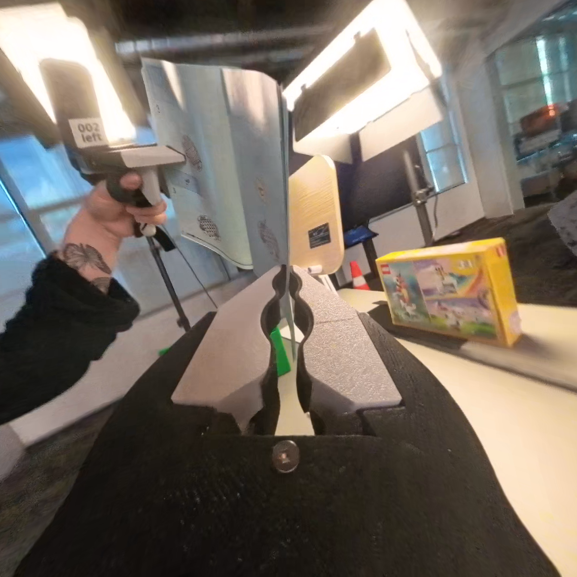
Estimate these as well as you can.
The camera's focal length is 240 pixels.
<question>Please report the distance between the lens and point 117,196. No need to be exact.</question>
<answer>The estimated depth of point 117,196 from the camera is 27 cm.</answer>
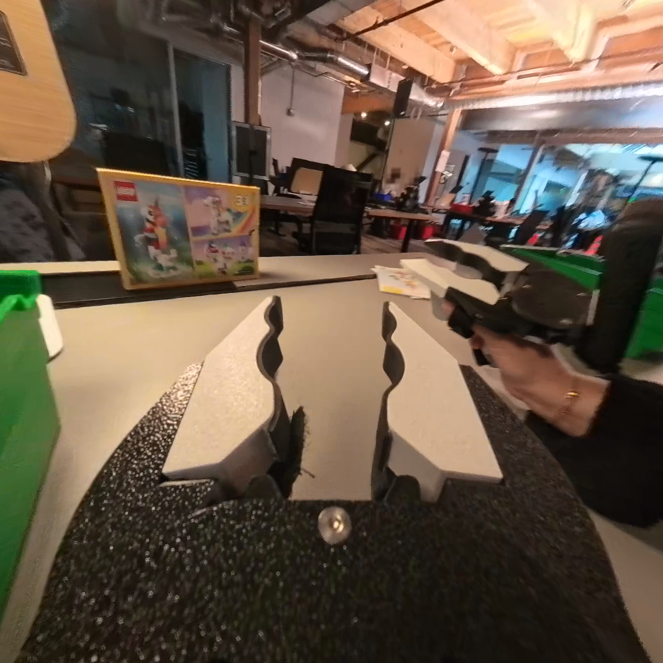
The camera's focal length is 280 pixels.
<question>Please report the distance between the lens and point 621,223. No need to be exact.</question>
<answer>The estimated depth of point 621,223 from the camera is 17 cm.</answer>
